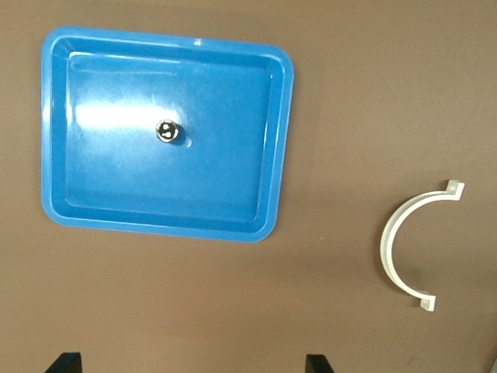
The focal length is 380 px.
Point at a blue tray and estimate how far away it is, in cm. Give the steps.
Position in the image: (114, 174)
Edges: (42, 124), (284, 145)
Apparent size = √((284 − 42)² + (145 − 124)²) = 243 px
Real size ≈ 33.3 cm
Distance = focal length × real size / apparent size = 380 × 33.3 / 243 = 52.1 cm
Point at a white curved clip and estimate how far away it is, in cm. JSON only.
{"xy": [454, 188], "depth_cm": 53.7}
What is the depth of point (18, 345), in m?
0.61
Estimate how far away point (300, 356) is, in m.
0.61
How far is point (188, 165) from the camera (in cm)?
55.0
